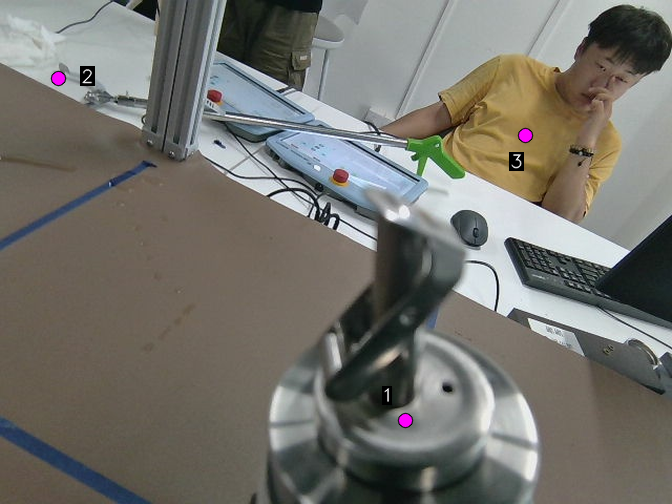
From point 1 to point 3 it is 142.4 centimeters.
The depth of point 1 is 17.3 centimeters.
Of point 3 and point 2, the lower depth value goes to point 2.
